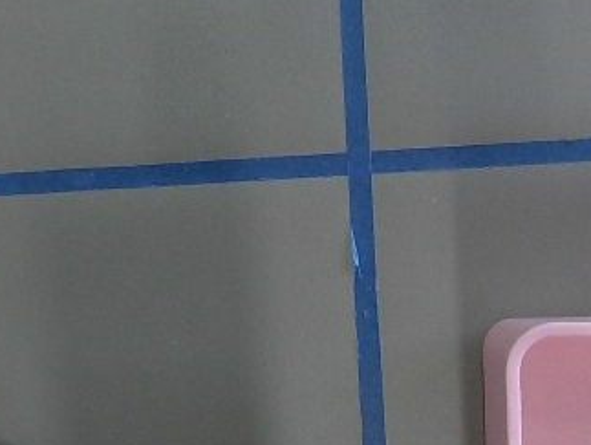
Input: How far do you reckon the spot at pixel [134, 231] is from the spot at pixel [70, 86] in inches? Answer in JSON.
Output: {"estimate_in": 2.8}
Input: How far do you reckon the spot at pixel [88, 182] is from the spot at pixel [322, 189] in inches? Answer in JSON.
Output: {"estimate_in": 4.1}
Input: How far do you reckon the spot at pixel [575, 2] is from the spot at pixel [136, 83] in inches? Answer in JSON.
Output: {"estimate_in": 7.7}
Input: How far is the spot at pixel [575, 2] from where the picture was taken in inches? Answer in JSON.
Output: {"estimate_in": 14.3}
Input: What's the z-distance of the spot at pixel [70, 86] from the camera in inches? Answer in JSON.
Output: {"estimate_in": 14.8}
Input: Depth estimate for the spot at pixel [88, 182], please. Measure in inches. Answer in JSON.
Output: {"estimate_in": 14.8}
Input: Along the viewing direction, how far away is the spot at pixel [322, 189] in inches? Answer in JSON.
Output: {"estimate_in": 14.5}
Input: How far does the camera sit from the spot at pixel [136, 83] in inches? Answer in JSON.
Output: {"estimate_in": 14.7}
